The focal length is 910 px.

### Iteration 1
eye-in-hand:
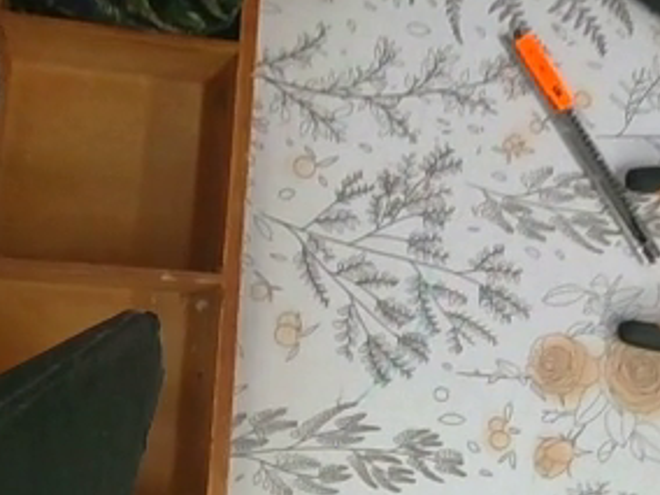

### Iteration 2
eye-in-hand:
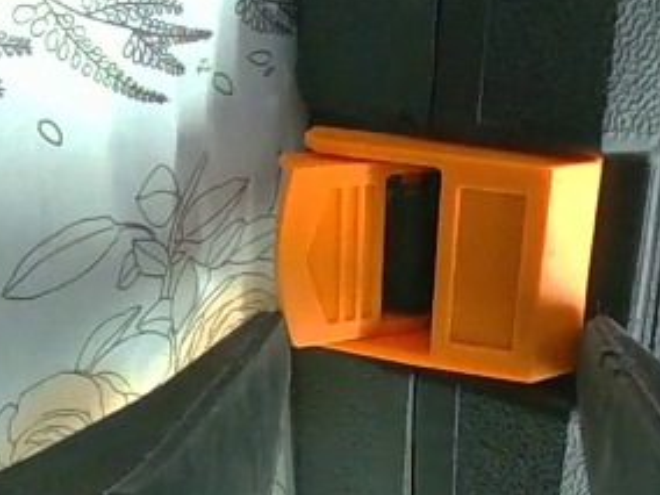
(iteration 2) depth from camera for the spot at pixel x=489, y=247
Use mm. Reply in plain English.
Somewhere near 140 mm.

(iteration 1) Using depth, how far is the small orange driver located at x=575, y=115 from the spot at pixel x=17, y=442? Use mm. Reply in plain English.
Straight line: 343 mm.

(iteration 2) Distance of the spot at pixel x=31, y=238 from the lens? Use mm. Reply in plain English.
Looks like 127 mm.

